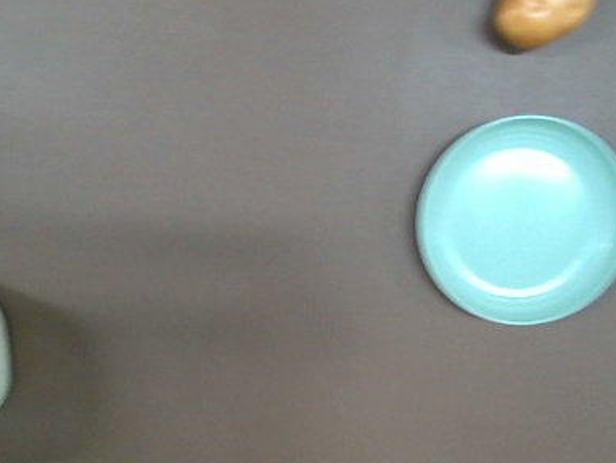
camera range to the surface at x=409, y=407	62.3 cm
measured depth of the surface at x=488, y=336	60.8 cm
the surface at x=451, y=77 to the surface at x=409, y=407 straight line	32.8 cm
distance camera to the surface at x=328, y=63	58.6 cm
the surface at x=312, y=166 camera range	60.0 cm
the surface at x=205, y=327 z distance from camera	62.9 cm
d(the surface at x=488, y=336, the surface at x=328, y=63)	30.8 cm
distance camera to the surface at x=488, y=111	58.0 cm
